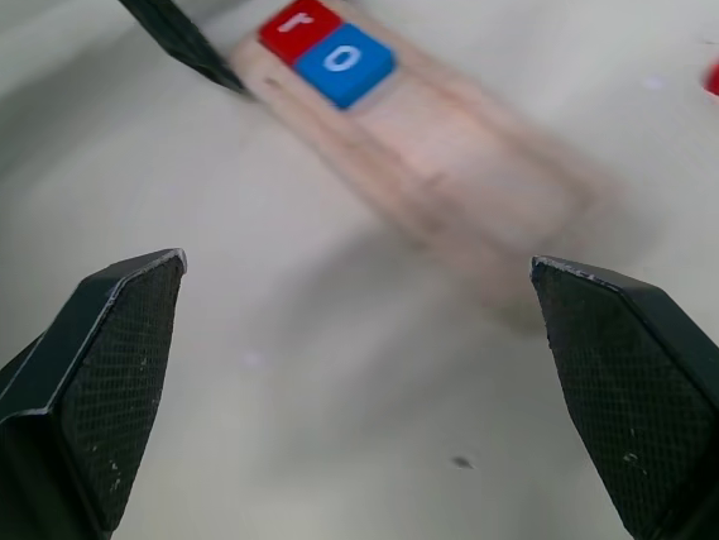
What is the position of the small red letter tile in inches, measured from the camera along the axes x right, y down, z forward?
(-0.2, -4.3, 9.5)
